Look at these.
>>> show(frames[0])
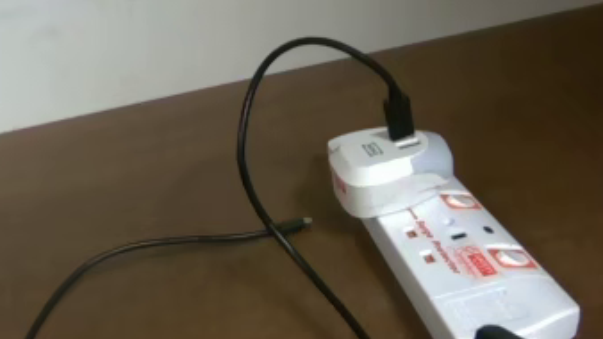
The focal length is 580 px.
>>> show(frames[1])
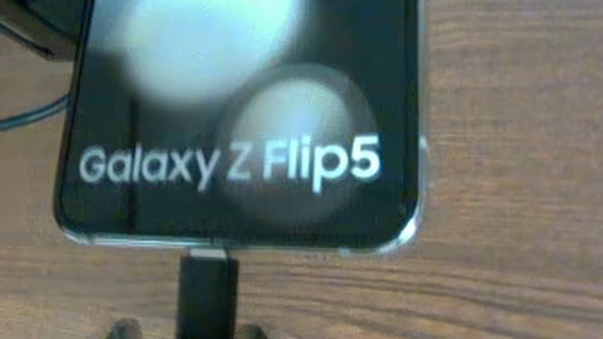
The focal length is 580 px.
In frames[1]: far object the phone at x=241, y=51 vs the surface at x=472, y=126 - The surface at x=472, y=126.
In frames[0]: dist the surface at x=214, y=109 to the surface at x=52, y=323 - 295mm.
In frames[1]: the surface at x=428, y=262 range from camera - 295mm.
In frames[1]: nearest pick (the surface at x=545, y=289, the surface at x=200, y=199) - The surface at x=200, y=199.
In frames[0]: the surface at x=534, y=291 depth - 314mm.
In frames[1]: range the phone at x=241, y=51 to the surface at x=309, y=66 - 13mm.
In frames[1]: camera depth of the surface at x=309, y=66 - 96mm.
